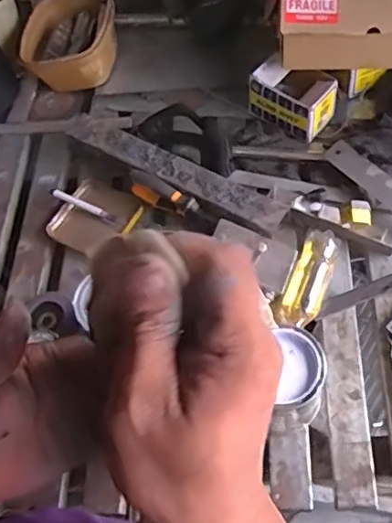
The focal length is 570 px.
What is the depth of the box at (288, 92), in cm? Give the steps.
Edge pixels: (248, 79), (334, 114)
Physical span ≈ 15.4 cm
Span in pixels = √((334 − 248)² + (114 − 79)²) = 93 px
Distance = focal length × physical span ÷ span in pixels = 570 × 15.4 ÷ 93 = 94.4 cm
